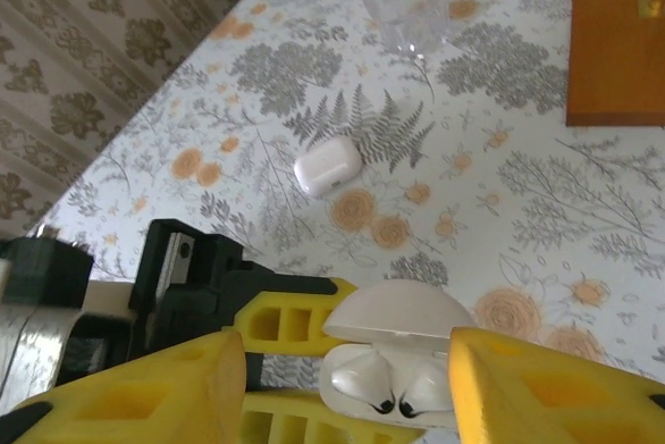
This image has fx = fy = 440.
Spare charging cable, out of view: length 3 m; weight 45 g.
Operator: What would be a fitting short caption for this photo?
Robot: Robot gripper with earbuds on a floral tablecloth
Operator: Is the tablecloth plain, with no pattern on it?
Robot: No, it's patterned.
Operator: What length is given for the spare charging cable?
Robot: The spare charging cable is given as 3 m long.
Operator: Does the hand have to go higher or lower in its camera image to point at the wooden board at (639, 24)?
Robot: up
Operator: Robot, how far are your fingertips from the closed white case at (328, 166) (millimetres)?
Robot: 297
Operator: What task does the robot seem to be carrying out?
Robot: Handling an earbud case
